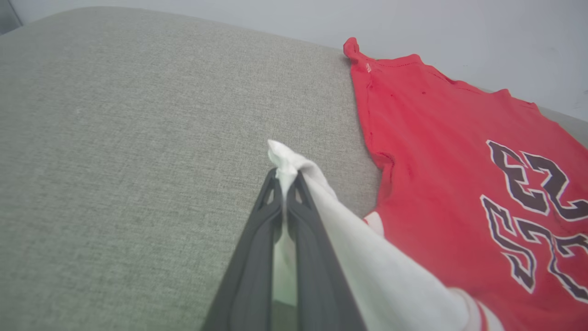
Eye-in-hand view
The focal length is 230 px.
### What's the camera depth reading for the point at (x=58, y=99)?
A: 3.6in
B: 6.6in
C: 12.3in
D: 1.9in
B

### I want the one farther from the camera, the point at (x=278, y=125) or the point at (x=298, y=14).
A: the point at (x=298, y=14)
B: the point at (x=278, y=125)
A

### Camera distance of the point at (x=292, y=103)?
A: 8.5in
B: 3.9in
A

### Assess if the point at (x=345, y=139) is at a larger distance from the camera than the point at (x=115, y=252).
A: Yes
B: No
A

### What's the range from the camera to the point at (x=90, y=87)?
A: 7.2in
B: 10.3in
C: 3.5in
D: 5.0in
A

